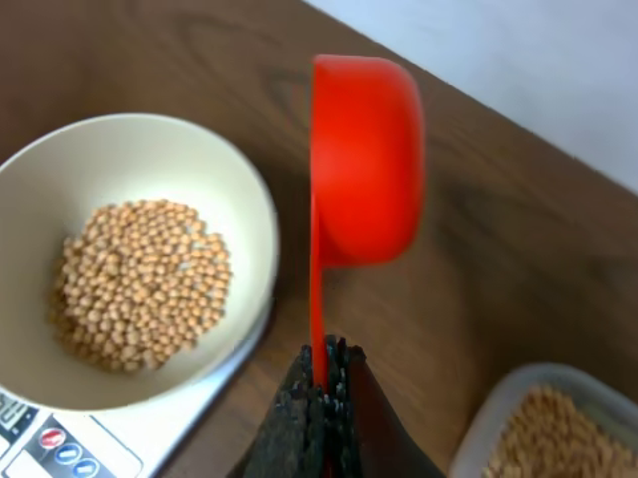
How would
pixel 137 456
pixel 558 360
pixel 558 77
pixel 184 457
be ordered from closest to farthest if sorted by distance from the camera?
pixel 137 456, pixel 184 457, pixel 558 360, pixel 558 77

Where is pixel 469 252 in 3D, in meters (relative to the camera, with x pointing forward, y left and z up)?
(0.352, -0.123, -0.011)

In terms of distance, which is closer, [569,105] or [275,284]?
[275,284]

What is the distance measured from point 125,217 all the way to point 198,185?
56 millimetres

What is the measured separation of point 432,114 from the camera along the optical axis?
0.40 m

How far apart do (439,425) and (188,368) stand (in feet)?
0.58

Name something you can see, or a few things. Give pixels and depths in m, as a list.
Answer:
- red scoop [367, 158]: 0.100 m
- white bowl [20, 193]: 0.246 m

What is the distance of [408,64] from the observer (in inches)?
16.66

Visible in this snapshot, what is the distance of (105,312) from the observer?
0.27 m

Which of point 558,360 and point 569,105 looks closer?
point 558,360

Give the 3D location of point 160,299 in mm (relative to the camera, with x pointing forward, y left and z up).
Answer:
(272, 100, -38)

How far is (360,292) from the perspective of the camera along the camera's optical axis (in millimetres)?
331

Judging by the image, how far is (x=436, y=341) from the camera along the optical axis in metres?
0.32

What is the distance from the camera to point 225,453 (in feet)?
0.92

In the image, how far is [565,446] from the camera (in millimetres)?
251

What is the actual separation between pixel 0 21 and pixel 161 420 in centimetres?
40.1

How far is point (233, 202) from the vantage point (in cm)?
27.3

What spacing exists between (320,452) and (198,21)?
17.81 inches
